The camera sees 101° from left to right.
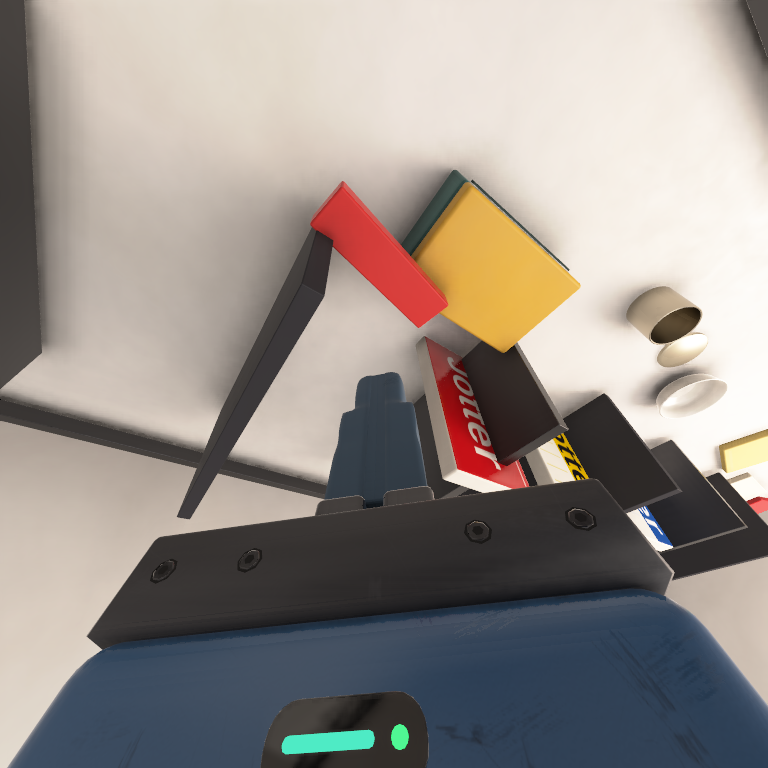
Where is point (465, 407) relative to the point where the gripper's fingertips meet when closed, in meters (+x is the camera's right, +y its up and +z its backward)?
(0.101, -0.022, -0.237)

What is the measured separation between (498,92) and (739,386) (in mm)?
674

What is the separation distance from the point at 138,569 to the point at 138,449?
0.626 metres

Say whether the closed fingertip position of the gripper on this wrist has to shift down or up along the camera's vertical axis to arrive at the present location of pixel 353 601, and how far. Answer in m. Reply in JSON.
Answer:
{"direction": "down", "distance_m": 0.027}

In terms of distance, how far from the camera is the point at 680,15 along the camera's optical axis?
0.253 m

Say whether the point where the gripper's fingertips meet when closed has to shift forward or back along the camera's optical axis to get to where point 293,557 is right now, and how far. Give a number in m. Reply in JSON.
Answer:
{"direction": "back", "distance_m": 0.094}

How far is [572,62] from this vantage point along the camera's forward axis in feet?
0.882

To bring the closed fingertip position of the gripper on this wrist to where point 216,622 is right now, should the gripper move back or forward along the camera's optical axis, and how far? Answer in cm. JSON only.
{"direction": "back", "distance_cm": 10.2}

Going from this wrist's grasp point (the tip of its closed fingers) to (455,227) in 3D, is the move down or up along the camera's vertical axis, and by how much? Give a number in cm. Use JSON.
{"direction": "up", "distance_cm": 15.0}

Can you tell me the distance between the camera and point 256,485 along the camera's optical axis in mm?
806

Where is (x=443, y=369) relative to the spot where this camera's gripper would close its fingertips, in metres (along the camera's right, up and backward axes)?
(0.079, 0.027, -0.269)

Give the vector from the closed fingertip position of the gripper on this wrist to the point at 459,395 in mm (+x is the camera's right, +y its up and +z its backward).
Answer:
(96, -7, -248)

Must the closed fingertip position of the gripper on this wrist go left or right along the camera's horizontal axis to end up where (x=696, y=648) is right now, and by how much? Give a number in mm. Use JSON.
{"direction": "right", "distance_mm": 37}

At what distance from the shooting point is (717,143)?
12.39 inches

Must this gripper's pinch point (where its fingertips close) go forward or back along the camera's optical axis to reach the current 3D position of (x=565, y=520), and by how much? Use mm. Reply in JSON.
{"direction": "back", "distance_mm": 98}

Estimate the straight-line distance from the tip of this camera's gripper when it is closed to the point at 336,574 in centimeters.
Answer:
10.2

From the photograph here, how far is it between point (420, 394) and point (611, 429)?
31.7 centimetres

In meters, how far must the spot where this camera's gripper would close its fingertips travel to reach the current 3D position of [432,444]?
0.326

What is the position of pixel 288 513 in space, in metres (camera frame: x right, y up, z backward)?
(-0.244, -0.331, -0.808)

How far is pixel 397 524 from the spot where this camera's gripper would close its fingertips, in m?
0.094
